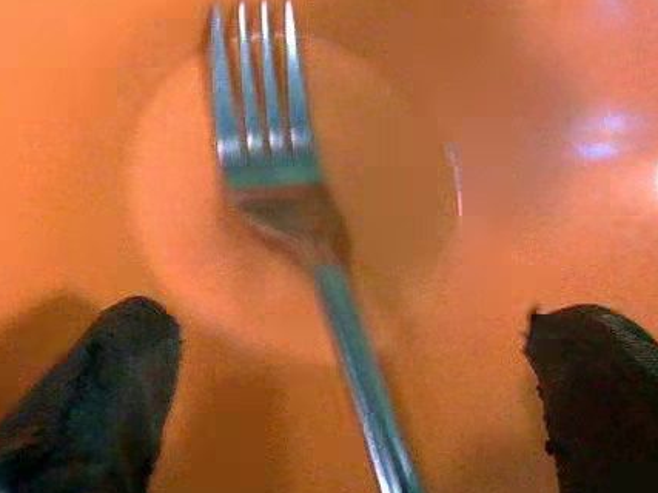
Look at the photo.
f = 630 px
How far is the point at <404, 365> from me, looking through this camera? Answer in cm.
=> 13.4 centimetres
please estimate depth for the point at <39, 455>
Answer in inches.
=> 2.4 inches
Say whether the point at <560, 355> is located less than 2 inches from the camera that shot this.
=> no
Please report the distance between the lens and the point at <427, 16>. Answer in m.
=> 0.151 metres
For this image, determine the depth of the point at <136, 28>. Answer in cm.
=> 13.2 centimetres
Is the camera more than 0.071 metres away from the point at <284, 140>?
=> yes
